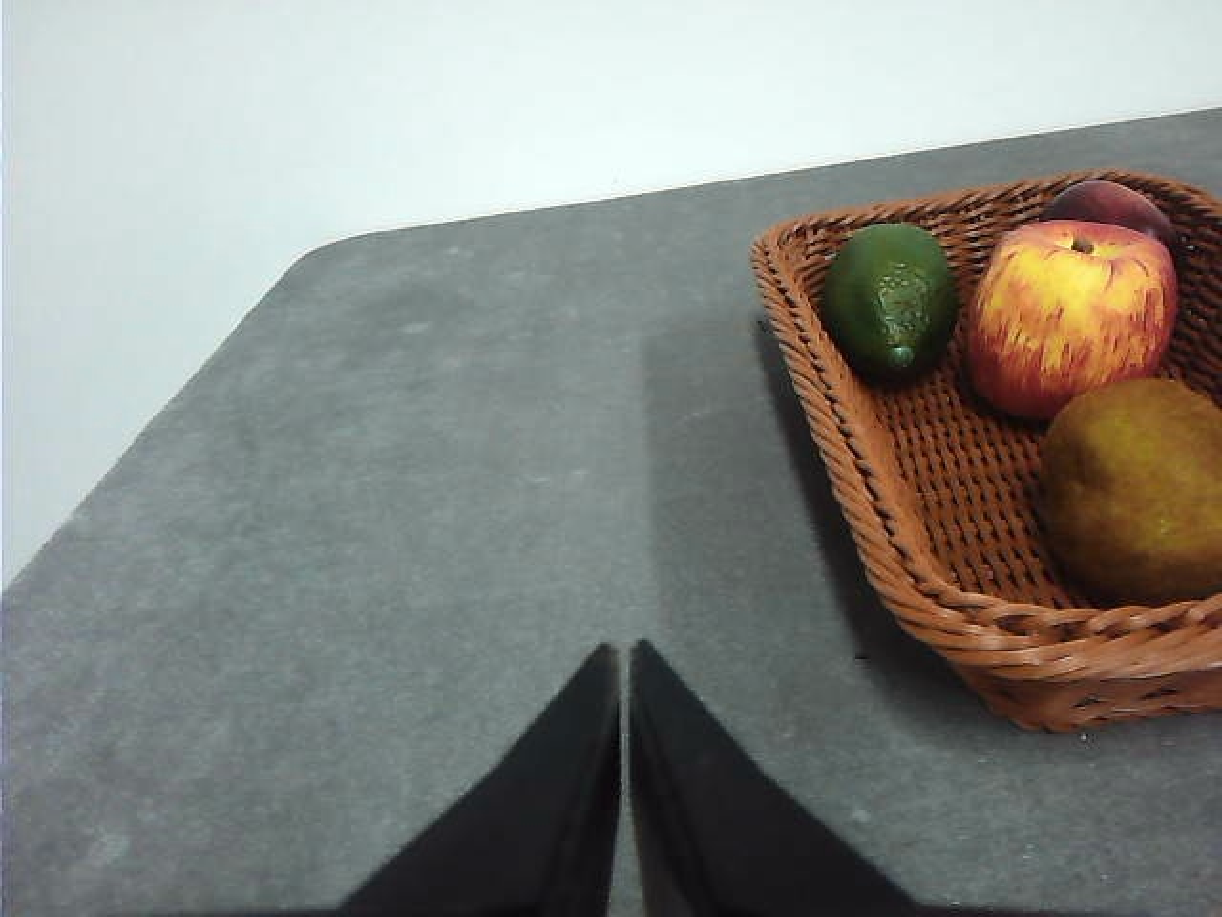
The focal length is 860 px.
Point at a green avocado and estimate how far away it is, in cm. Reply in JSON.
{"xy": [892, 295], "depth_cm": 35.1}
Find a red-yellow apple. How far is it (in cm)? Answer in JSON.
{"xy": [1070, 316], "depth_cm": 29.9}
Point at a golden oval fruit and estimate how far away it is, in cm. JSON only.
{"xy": [1137, 488], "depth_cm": 23.8}
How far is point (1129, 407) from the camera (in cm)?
25.4
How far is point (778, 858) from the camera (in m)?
0.07
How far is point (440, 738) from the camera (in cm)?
26.5
